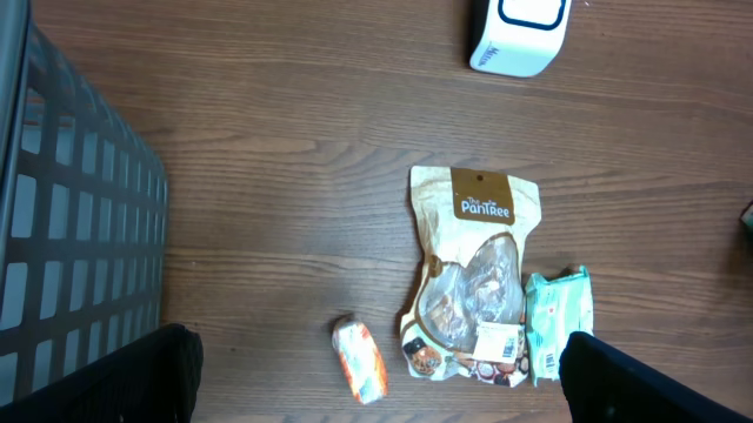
Q: how much left or right till im lined up with the white scanner at column 519, row 25
In centimetres, please. No need to be exact. Number only. Count left as positive.
A: -15
Q: in gripper frame, up/down to the white scanner at column 519, row 25 in centimetres? No need to be exact. Number only. Use signs: + is up.
A: 7
